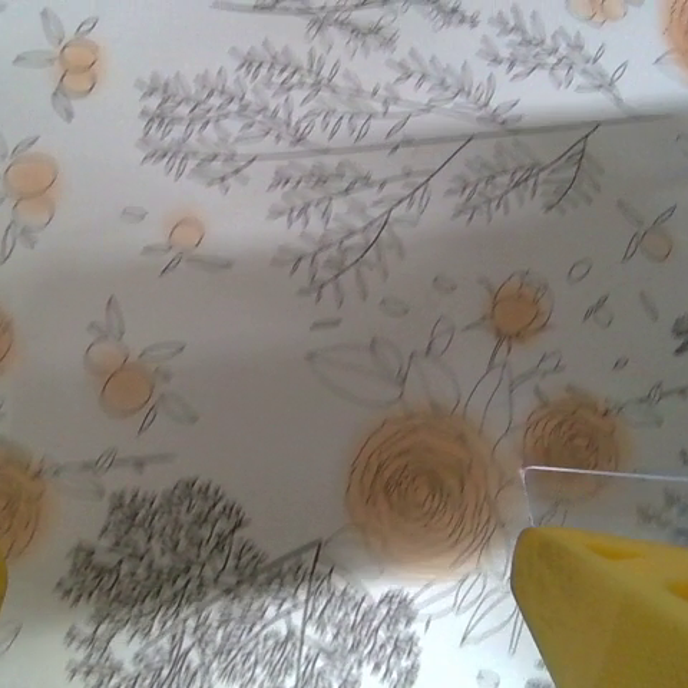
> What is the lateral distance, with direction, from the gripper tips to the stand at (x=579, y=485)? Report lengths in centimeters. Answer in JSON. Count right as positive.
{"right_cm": 7.9}
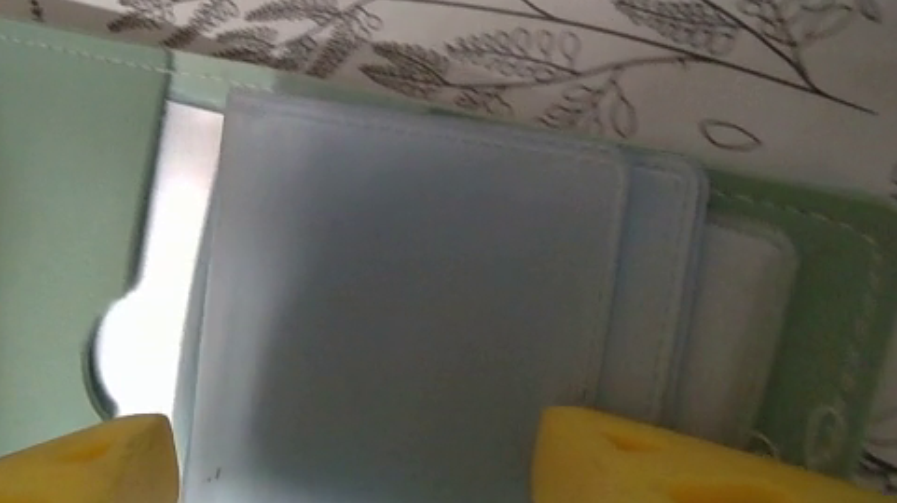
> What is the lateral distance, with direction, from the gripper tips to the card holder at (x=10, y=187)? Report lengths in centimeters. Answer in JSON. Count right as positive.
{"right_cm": -5.9}
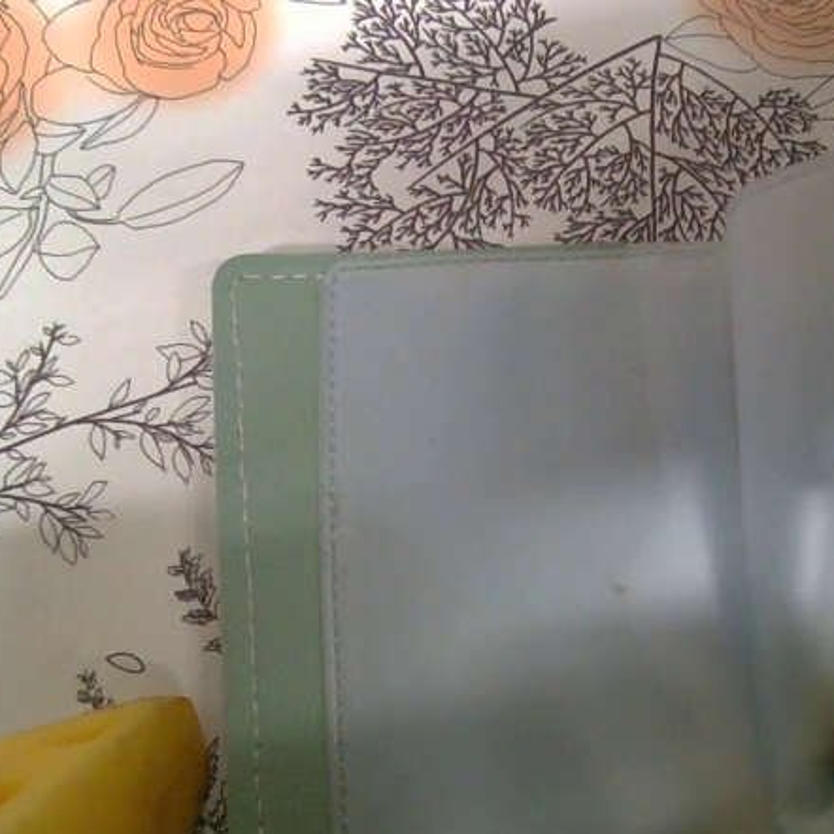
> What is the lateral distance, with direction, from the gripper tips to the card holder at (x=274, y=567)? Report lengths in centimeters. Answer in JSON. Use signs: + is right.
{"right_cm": -3.1}
